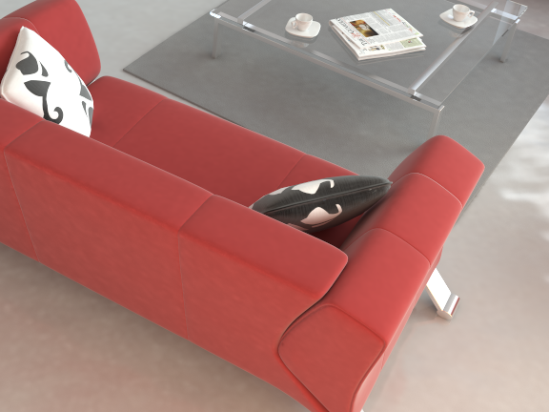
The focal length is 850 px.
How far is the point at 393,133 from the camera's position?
3.84m

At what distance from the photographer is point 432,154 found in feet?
8.66

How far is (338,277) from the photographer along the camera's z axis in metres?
2.19

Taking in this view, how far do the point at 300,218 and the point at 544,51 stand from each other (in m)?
2.64

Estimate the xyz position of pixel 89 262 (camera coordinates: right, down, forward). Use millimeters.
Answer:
(-576, 177, 2605)

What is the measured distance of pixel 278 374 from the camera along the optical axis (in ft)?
8.18

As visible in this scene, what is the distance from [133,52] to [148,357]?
6.05 feet

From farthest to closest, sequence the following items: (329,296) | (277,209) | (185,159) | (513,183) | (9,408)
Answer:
(513,183), (185,159), (9,408), (277,209), (329,296)

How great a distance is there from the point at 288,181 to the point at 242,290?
0.76 meters

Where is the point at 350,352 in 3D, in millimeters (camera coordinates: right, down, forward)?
(188, 367, 2188)

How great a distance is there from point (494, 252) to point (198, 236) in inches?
61.7

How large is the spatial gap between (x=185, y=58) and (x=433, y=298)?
1779mm

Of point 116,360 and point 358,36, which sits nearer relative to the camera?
point 116,360

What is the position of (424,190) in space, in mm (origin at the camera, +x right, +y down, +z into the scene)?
(431, -48, 2500)

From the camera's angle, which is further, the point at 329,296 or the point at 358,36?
the point at 358,36

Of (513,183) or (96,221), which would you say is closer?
(96,221)

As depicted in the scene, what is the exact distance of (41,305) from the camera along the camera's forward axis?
289cm

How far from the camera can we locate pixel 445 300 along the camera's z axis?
10.2ft

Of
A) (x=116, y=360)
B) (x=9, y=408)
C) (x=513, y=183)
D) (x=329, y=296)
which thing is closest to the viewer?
(x=329, y=296)

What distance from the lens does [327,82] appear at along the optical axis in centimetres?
409

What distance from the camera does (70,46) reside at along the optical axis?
3097mm

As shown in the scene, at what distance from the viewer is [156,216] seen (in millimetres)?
2230

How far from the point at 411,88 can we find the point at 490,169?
0.50 meters
